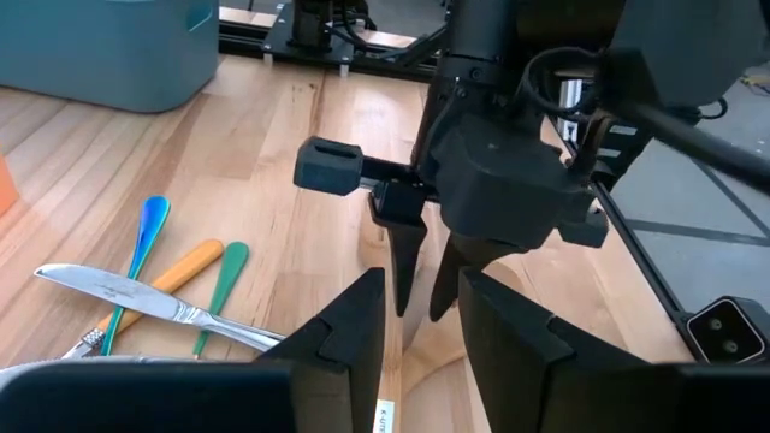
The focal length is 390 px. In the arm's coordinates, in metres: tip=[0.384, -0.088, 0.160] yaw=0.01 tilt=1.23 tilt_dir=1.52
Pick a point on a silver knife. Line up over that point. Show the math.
Silver knife: pixel (108, 286)
Spot straight below the gripper: below the image
Offset right in the image ≈ -0.170 m
Offset up in the image ≈ 0.092 m
Image right, in the arm's axes = (cos(yaw), sin(yaw)) = (cos(0.01), sin(0.01)) = (1.000, 0.010)
Image up, in the arm's axes = (-sin(yaw), cos(yaw)) = (-0.010, 1.000)
Move = offset right · image right + offset up · image up = -0.170 · (1.000, 0.010) + 0.092 · (-0.010, 1.000) = (-0.171, 0.090) m
Goal = tip + move = (0.384, -0.088) + (-0.171, 0.090) = (0.213, 0.002) m
Length of the move = √((-0.171)² + 0.090²) = 0.193 m
Lined up before the move (within 0.02 m)? 0.193 ≥ 0.02, so no
